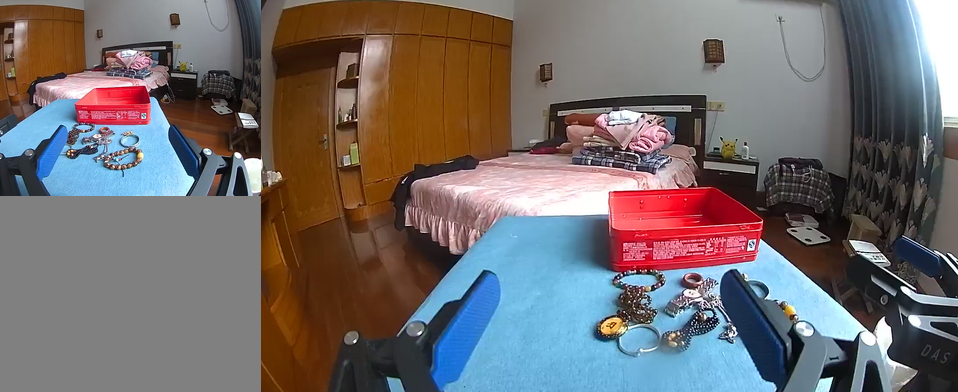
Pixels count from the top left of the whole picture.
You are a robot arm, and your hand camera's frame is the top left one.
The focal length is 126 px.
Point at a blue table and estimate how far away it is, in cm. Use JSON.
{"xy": [87, 186], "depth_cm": 16.7}
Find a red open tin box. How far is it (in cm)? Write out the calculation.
Position in the image: (113, 108)
Edge pixels: (74, 106), (150, 105)
Apparent span = √((150 − 74)² + (106 − 105)²) = 76 px
Actual span ≈ 23.7 cm
Distance = focal length × actual span ÷ apparent span = 126 × 23.7 ÷ 76 = 39.3 cm
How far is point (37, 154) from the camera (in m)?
0.06
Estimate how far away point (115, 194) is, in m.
0.15
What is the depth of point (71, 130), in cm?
34.2
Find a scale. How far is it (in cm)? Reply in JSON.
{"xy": [221, 109], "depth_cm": 131.9}
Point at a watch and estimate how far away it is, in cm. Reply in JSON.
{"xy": [95, 137], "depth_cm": 30.6}
